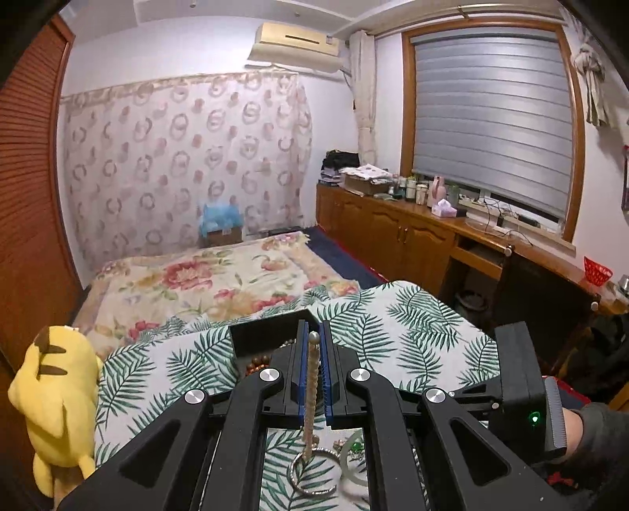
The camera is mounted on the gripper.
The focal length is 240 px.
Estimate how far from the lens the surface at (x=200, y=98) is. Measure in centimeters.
148
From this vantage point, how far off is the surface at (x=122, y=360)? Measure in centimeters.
29
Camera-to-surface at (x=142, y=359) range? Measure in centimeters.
31
